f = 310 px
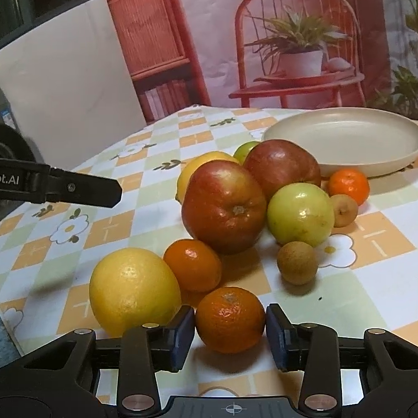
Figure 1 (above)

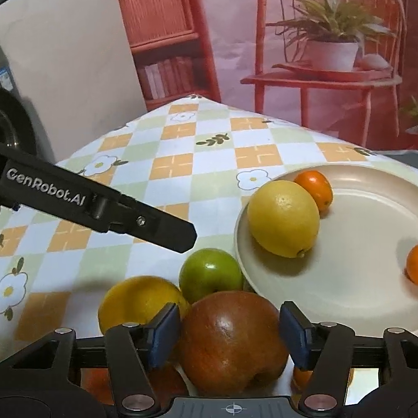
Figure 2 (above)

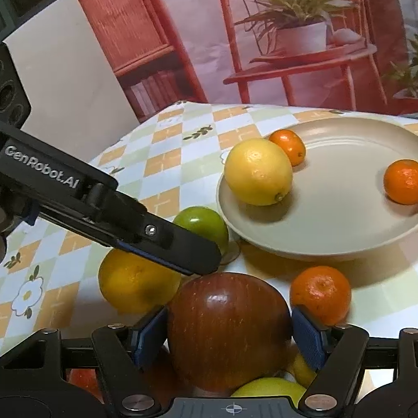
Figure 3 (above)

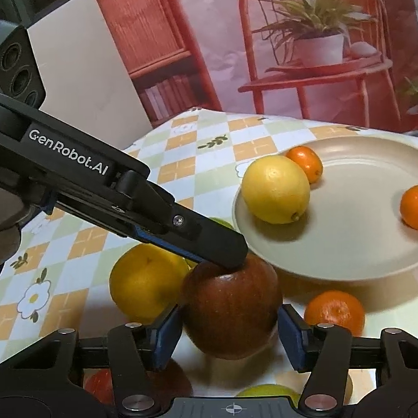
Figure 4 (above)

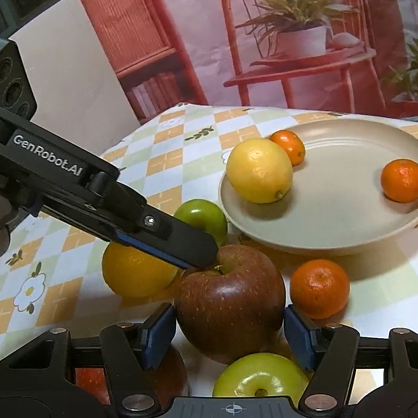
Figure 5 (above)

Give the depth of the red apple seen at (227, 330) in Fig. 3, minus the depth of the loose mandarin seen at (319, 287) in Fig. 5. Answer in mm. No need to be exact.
-54 mm.
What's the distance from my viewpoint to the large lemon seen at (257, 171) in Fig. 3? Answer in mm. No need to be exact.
236 mm.
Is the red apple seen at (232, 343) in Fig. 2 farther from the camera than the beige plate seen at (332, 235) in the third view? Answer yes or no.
No.
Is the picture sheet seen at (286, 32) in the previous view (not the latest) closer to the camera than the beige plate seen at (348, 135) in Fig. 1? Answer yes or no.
No.
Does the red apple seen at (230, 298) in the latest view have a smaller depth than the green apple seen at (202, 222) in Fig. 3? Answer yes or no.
Yes.
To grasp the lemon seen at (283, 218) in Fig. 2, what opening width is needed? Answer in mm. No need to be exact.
56 mm.
